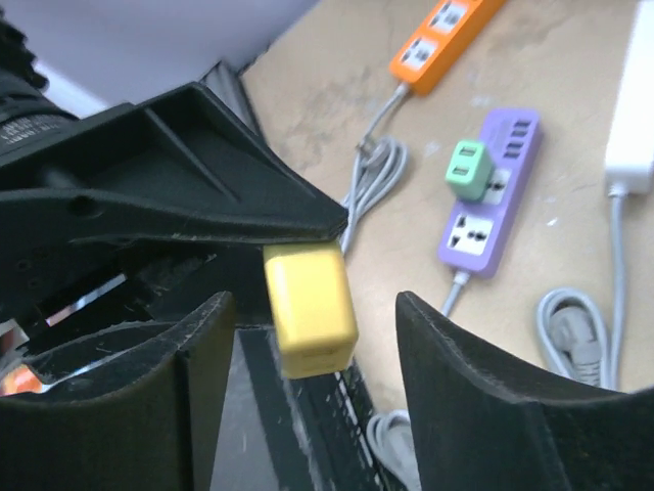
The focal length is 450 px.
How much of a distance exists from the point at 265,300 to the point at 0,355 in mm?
3086

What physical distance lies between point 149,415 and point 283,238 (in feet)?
0.266

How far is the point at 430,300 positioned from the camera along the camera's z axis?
1.442 ft

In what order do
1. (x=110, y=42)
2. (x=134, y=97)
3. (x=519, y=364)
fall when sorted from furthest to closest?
(x=134, y=97)
(x=110, y=42)
(x=519, y=364)

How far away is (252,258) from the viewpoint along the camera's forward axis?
19.6 cm

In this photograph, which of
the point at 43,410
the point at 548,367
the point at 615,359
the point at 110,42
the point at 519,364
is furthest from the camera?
the point at 110,42

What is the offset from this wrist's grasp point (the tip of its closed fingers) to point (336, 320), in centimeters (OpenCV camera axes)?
(0.7, 0.5, -1.3)

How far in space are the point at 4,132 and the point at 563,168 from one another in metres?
0.419

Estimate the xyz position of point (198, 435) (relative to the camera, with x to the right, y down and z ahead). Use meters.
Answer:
(-0.030, 0.044, 0.102)

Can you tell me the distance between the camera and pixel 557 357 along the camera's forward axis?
34.9cm

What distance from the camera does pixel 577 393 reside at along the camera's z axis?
6.5 cm

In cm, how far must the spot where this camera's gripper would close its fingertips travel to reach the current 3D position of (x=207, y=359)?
4.8

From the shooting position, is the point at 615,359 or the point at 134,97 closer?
the point at 615,359

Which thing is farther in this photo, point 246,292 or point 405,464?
point 405,464

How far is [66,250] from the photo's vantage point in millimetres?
163

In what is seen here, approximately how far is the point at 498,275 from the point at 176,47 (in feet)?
1.972

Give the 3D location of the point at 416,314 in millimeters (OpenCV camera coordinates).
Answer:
(23, 18, 117)

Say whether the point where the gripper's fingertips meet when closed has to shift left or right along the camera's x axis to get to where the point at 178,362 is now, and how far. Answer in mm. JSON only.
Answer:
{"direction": "left", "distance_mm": 26}

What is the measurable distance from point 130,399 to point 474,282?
0.394 m

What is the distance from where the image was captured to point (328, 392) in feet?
1.521

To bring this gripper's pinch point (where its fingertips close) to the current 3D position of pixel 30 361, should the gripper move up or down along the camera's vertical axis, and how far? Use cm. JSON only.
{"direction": "down", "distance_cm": 2.6}

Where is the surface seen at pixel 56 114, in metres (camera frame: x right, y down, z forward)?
(-0.117, -0.057, 0.189)

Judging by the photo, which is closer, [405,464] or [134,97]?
[405,464]

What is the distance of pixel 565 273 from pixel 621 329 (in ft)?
0.201

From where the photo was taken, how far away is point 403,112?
525 millimetres

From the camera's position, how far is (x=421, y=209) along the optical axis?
1.558 feet

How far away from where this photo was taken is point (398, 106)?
0.531 metres
